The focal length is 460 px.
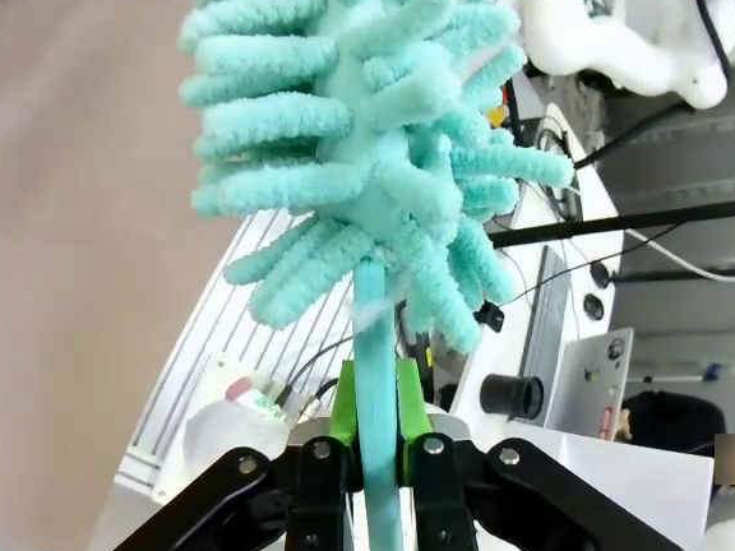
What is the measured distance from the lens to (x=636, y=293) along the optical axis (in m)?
2.59

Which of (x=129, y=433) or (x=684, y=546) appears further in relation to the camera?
(x=684, y=546)

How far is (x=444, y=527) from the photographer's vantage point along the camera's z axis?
83 millimetres

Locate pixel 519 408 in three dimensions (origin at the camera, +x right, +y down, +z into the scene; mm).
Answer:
(283, 249, 807)

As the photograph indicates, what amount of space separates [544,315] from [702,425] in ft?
3.40

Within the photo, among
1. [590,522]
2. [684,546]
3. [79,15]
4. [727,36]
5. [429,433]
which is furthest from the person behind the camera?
[727,36]

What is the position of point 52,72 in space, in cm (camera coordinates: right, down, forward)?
(-33.4, -21.5, 37.7)

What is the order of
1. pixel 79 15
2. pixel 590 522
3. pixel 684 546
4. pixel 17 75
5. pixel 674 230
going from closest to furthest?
pixel 590 522, pixel 17 75, pixel 79 15, pixel 684 546, pixel 674 230

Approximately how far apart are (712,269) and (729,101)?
1.53 meters

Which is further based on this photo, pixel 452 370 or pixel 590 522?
pixel 452 370

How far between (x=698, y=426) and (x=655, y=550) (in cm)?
183.4

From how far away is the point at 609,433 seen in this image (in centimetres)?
83.6

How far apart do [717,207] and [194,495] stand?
21.18 inches

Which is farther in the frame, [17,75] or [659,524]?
[659,524]

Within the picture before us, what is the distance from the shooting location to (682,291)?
7.701 ft

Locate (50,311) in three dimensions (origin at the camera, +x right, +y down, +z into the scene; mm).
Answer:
(-311, 35, 379)

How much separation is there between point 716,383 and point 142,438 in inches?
102.33

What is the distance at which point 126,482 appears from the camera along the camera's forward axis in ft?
1.77

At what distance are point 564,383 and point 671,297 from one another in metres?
1.92

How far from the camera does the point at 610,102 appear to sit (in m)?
3.38

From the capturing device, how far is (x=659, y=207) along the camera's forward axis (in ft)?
8.92

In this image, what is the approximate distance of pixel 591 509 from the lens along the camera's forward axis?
3.25 inches

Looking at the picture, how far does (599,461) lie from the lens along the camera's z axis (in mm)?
591
